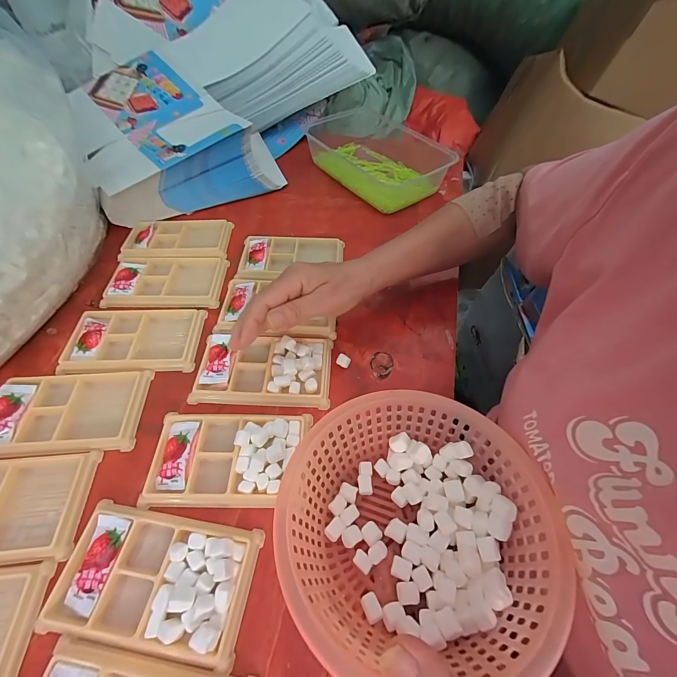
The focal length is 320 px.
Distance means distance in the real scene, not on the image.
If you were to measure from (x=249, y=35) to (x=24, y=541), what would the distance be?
30.56 inches

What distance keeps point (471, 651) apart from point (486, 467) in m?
0.11

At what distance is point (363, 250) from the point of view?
445 mm

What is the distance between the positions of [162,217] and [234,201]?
0.11 m

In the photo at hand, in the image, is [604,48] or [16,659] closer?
[16,659]

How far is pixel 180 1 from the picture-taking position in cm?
56.7

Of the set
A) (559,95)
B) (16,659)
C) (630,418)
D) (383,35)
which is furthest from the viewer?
(383,35)

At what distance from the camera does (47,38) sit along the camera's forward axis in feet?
2.15

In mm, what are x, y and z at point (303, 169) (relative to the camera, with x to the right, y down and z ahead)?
(-61, -290, 547)

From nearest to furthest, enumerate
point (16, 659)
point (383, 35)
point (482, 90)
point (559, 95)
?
1. point (16, 659)
2. point (559, 95)
3. point (383, 35)
4. point (482, 90)

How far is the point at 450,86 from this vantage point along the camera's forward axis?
3.209 feet

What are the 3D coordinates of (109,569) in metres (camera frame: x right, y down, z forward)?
(-0.164, 0.165, 0.229)

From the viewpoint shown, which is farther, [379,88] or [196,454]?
[379,88]

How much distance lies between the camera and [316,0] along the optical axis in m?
0.58

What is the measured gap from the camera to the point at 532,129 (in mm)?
789

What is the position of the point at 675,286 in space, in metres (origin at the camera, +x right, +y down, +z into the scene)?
(0.173, -0.027, 0.164)

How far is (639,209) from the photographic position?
184mm

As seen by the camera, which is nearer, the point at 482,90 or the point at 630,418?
the point at 630,418

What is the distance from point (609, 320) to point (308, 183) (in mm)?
468

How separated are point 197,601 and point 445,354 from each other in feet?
0.98

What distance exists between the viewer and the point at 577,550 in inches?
6.91

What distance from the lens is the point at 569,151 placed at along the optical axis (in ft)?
2.56

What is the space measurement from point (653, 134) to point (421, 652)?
0.991 ft
